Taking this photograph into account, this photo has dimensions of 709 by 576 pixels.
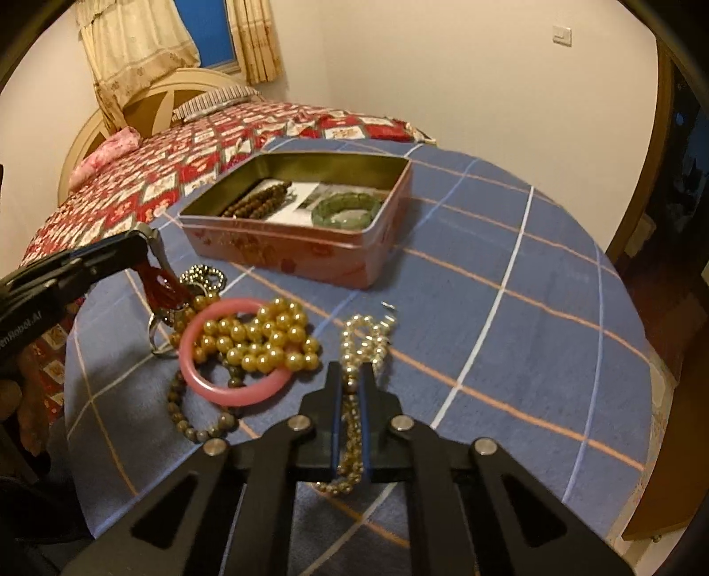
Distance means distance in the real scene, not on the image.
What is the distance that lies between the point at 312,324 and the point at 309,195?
0.593 ft

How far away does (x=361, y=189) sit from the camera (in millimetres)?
289

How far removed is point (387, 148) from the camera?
14.00 inches

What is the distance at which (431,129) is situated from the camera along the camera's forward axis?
1.287 metres

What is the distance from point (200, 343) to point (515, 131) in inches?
54.36

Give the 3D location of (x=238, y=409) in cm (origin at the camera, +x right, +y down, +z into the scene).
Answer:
(-6.3, 6.2, 14.0)

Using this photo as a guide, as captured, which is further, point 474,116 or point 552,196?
point 474,116

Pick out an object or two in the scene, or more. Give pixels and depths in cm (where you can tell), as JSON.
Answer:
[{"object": "silver ball chain", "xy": [204, 277]}, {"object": "round table", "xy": [510, 248], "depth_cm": 20.8}, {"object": "pink bangle", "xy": [235, 392]}, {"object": "pearl necklace", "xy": [366, 337]}, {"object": "watch", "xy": [164, 317]}, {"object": "dark bead bracelet", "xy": [195, 428]}]

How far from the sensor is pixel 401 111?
1.392 metres

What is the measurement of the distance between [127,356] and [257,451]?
189mm

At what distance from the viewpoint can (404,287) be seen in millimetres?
193

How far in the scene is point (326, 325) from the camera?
0.177 metres

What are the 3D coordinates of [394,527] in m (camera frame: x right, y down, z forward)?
(0.023, 0.105, 0.093)

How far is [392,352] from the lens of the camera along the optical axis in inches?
6.27

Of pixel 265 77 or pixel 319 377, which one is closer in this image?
pixel 319 377

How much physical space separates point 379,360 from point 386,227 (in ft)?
0.340

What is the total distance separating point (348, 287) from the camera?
0.645 feet

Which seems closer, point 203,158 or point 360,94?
point 203,158
